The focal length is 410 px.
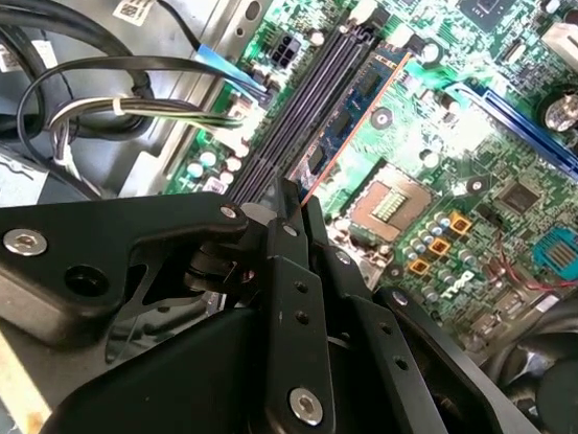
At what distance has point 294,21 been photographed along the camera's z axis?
0.20 m

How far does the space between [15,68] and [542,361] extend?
1.037 feet

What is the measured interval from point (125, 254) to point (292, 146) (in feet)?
0.52

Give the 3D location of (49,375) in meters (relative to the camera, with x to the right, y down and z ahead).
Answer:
(-0.035, 0.024, 0.059)

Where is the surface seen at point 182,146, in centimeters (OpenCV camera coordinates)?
(-6.1, -4.0, 23.3)

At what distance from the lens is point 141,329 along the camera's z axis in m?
0.30

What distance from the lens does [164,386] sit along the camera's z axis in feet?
0.20

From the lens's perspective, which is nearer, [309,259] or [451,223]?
[309,259]

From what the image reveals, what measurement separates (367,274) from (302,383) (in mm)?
210

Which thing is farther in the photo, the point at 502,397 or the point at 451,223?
the point at 451,223

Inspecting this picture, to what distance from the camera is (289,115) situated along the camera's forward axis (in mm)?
215

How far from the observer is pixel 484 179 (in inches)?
9.84

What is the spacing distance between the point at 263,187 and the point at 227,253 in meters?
0.13

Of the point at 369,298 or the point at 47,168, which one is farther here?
the point at 47,168

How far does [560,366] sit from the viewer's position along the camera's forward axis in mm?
221

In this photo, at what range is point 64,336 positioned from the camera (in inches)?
2.44

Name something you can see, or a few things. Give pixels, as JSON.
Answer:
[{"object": "thin blue-green stick", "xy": [356, 109]}]

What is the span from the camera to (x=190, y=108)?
167mm
